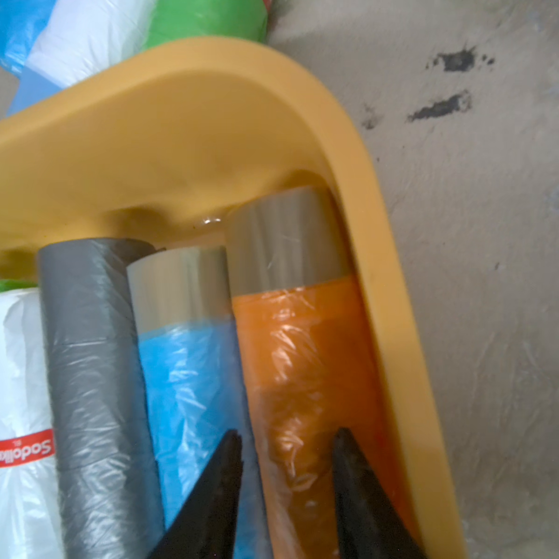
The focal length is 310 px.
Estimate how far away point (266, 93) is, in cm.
7.6
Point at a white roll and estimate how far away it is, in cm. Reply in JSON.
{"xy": [10, 323], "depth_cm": 13.0}
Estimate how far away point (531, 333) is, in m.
0.117
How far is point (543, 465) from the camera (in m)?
0.114
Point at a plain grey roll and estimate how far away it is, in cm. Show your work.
Pixel: (109, 490)
Edge pixels: (51, 400), (144, 397)
Size in the image = sqrt((144 - 51)^2 + (400 - 397)^2) = 93 px
Actual size: about 3.6 cm
Distance = focal length * actual size / size in the image = 310 * 3.6 / 93 = 12.0 cm
